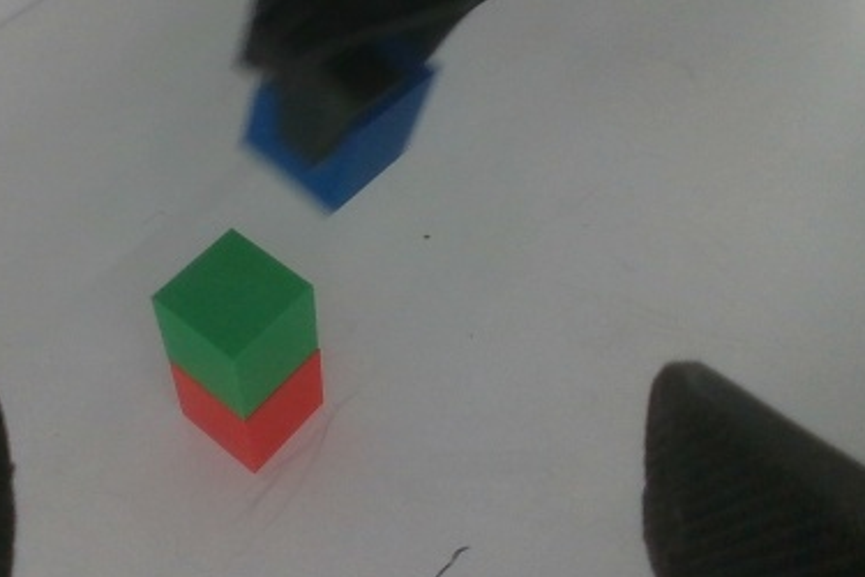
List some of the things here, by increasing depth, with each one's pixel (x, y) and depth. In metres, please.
1. green cube: [238, 321], 0.442 m
2. red cube: [252, 439], 0.492 m

